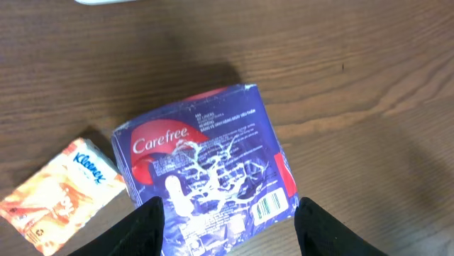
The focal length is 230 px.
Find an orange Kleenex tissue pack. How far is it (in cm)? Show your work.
Position in the image: (61, 195)
Endpoints: (39, 170), (86, 222)
Size in pixels = sqrt((86 - 39)^2 + (222 - 170)^2) = 70 px
Physical size: about 5.1 cm
Distance from the camera = focal length * physical size / size in pixels = 230 * 5.1 / 70 = 16.8 cm
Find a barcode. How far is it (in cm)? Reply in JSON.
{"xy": [270, 206], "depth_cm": 18.0}
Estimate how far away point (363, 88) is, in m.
0.29
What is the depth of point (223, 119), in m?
0.18
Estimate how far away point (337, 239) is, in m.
0.06
